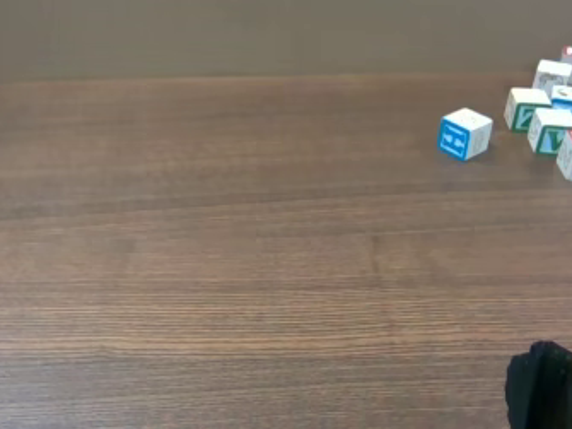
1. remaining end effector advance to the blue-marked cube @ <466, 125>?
around 358 mm
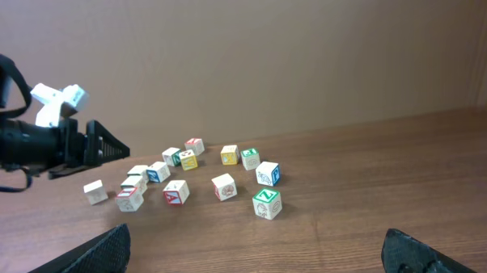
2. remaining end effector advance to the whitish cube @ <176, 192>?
around 286 mm
